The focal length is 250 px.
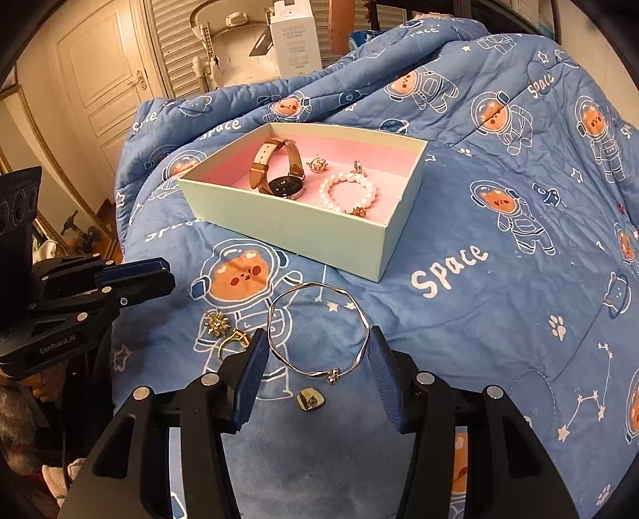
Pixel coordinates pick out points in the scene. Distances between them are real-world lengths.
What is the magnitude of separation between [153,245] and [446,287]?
261mm

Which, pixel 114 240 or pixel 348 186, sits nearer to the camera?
pixel 348 186

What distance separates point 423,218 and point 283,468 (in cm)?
20.9

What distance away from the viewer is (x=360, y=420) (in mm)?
108

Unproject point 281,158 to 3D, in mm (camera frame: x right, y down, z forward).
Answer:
(-50, -147, 298)

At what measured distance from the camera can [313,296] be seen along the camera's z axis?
158 mm

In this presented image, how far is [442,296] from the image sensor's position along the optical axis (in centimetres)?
14.8

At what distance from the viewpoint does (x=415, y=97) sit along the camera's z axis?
0.920 feet

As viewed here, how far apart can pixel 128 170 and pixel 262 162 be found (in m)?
0.314

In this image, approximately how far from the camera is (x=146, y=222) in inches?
9.16

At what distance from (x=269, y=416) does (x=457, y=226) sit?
202mm

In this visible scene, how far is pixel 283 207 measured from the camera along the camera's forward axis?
0.498 ft

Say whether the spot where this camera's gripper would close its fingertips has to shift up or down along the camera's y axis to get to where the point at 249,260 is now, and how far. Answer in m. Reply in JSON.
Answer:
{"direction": "up", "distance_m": 0.044}

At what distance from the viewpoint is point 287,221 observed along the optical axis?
0.528 feet

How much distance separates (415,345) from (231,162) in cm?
25.6

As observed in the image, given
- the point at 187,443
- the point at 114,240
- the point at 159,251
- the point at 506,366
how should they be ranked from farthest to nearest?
1. the point at 114,240
2. the point at 159,251
3. the point at 506,366
4. the point at 187,443

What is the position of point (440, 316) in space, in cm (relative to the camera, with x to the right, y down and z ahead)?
(7.7, 3.0, 14.0)

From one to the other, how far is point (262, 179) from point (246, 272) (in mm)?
84

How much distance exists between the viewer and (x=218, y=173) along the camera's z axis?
9.36 inches

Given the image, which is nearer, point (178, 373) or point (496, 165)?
point (178, 373)

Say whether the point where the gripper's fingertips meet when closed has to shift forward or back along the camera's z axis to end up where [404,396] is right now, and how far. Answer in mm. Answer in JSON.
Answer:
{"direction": "back", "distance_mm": 59}

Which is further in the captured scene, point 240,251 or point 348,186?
point 348,186

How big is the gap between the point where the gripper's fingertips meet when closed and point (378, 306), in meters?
0.044

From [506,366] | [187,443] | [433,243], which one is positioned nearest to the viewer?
[187,443]

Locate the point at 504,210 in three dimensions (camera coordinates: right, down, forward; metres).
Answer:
(0.192, -0.061, 0.196)

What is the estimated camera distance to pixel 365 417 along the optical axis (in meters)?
0.109

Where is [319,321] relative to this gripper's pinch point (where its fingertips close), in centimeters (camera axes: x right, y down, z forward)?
(-0.1, -0.5, 1.8)
